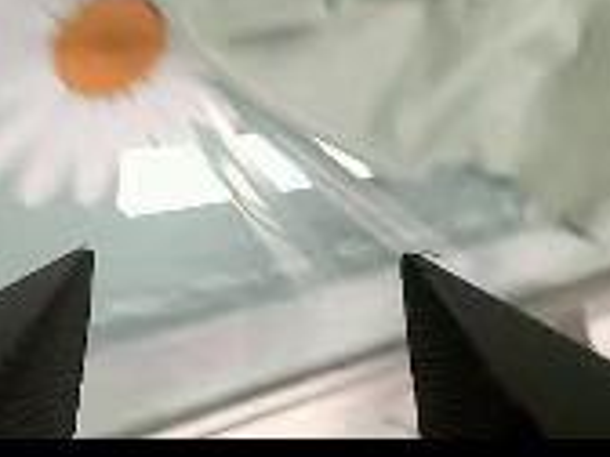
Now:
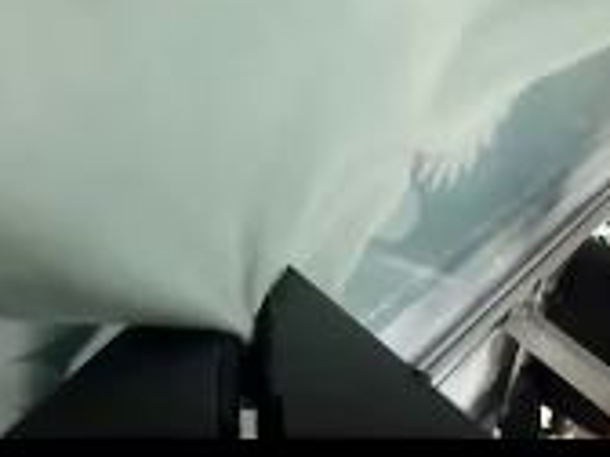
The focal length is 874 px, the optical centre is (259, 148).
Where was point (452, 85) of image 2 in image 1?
out of view
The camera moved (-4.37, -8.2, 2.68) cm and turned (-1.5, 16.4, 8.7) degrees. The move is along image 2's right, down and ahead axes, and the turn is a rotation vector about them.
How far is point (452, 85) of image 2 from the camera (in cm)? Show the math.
Match in image 1: out of view, so can't triangulate
Estimated depth: about 41.8 cm
